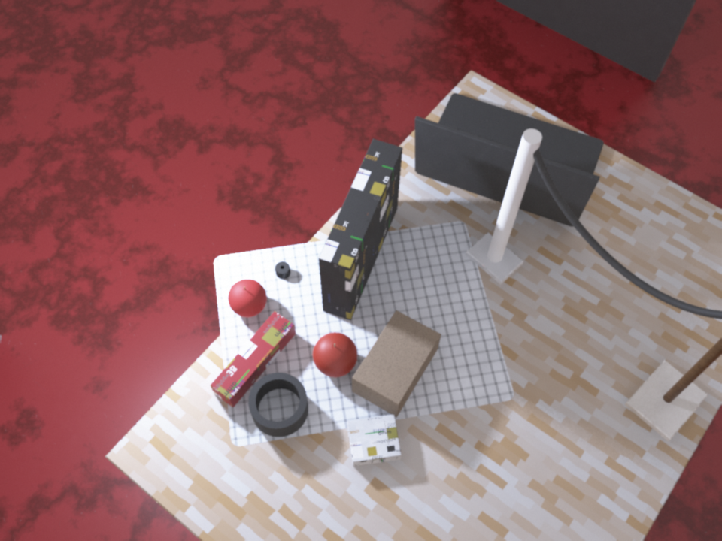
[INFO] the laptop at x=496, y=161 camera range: 1.44 m
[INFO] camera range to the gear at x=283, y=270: 1.49 m
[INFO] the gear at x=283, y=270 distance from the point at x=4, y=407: 1.00 m
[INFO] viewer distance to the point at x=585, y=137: 1.66 m
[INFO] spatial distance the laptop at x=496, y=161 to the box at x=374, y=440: 0.56 m
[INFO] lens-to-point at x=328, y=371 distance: 1.36 m
